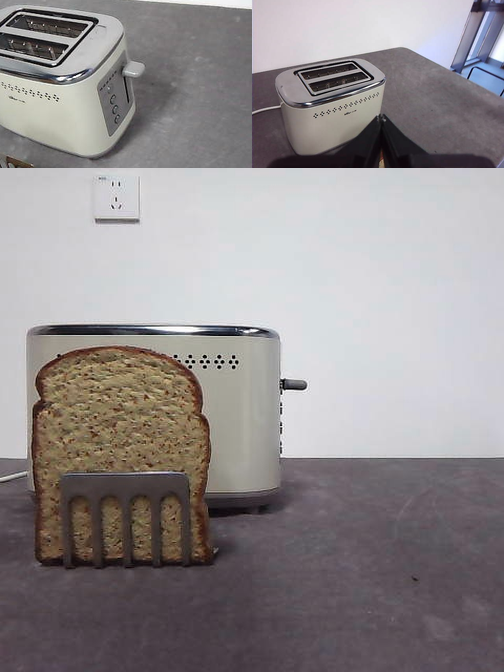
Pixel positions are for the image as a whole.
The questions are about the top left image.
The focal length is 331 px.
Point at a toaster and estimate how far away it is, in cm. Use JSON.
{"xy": [54, 83], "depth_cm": 41.5}
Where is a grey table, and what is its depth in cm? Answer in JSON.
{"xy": [234, 135], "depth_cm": 51.3}
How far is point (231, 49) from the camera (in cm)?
64.8
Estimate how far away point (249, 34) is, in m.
0.66
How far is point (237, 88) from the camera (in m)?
0.58
